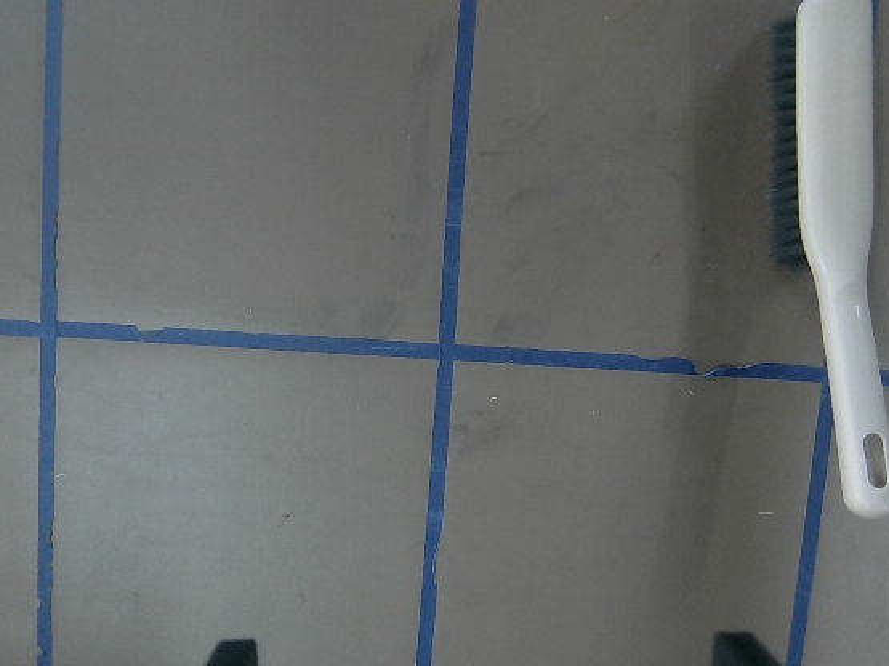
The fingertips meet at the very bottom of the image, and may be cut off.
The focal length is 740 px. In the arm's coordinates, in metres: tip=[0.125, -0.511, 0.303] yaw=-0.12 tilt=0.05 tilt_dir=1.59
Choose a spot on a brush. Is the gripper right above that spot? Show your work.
Brush: at (824, 196)
Where the gripper would land: (450, 454)
Gap right in the image ≈ 0.200 m
Gap up in the image ≈ 0.146 m
Image right, in the arm's axes = (cos(yaw), sin(yaw)) = (cos(-0.12), sin(-0.12)) = (0.993, -0.120)
Image up, in the arm's axes = (-sin(yaw), cos(yaw)) = (0.120, 0.993)
Move = gap right × image right + gap up × image up = 0.200 × (0.993, -0.120) + 0.146 × (0.120, 0.993) = (0.216, 0.121) m
New position = tip + move = (0.125, -0.511) + (0.216, 0.121) = (0.341, -0.390) m
Distance to move = √(0.216² + 0.121²) = 0.248 m
Lined up (within 0.02 m)? 0.248 ≥ 0.02, so no
